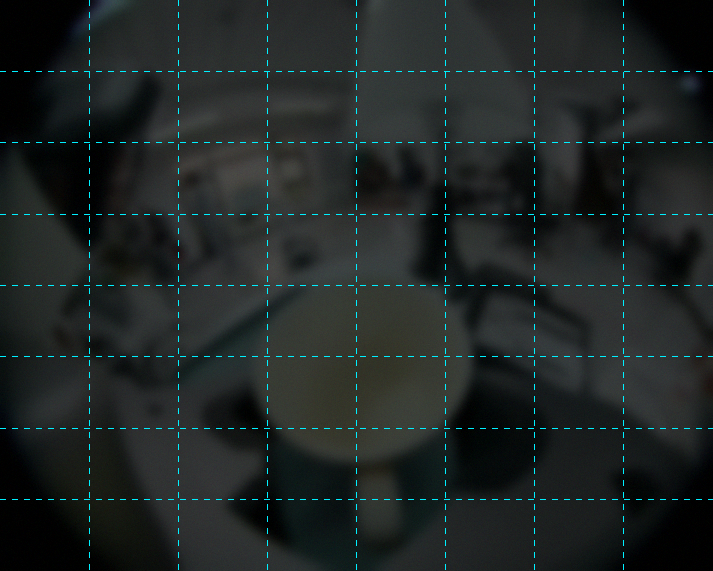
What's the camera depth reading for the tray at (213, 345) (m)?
0.17
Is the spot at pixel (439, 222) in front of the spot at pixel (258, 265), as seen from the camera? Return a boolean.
True
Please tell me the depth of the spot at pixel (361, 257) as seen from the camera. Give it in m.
0.35
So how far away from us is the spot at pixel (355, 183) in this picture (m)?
4.77
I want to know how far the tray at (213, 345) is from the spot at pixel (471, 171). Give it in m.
3.78
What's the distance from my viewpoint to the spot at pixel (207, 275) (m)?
2.38
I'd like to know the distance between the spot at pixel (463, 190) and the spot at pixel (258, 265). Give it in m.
3.69
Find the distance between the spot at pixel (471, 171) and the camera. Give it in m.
2.38
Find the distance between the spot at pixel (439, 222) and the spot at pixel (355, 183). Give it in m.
5.49
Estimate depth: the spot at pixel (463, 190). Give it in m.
2.56
